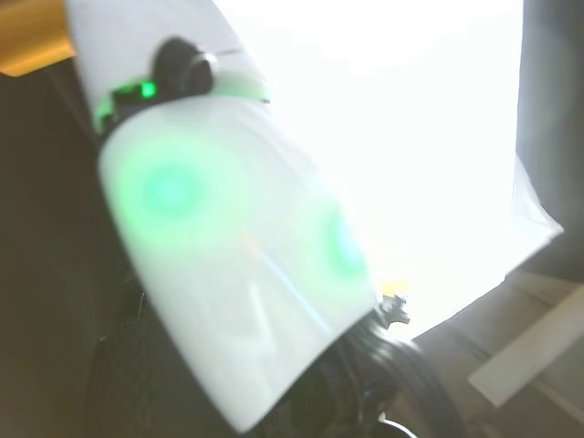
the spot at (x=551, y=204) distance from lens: 61.3 cm
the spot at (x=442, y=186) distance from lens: 51.6 cm
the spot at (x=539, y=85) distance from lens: 47.3 cm
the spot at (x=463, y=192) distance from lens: 53.9 cm
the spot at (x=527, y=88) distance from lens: 47.2 cm
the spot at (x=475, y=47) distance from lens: 40.5 cm
